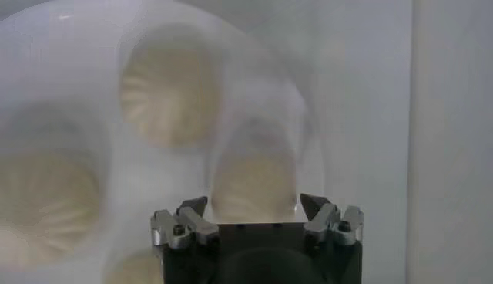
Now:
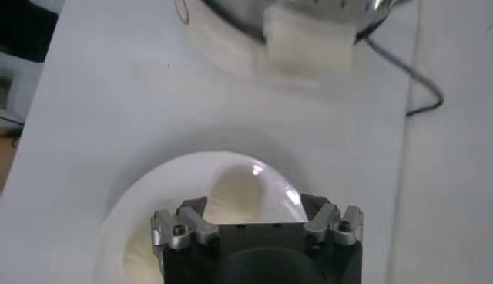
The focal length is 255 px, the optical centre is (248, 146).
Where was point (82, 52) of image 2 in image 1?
out of view
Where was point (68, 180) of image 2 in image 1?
out of view
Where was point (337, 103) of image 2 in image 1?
out of view
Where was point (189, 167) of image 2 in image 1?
[62, 34]
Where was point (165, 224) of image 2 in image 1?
on the gripper
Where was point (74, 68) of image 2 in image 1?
out of view
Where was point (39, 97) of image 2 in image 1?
out of view
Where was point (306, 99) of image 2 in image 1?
out of view
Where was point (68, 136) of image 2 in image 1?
out of view
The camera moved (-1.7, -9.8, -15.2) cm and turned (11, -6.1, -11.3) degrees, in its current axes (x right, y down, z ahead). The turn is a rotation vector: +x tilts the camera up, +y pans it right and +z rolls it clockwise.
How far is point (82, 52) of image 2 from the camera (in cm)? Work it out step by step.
In image 1: out of view, so can't triangulate
Depth by eye: about 36.3 cm
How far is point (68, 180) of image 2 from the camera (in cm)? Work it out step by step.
In image 1: out of view, so can't triangulate
Depth by eye: about 34.5 cm
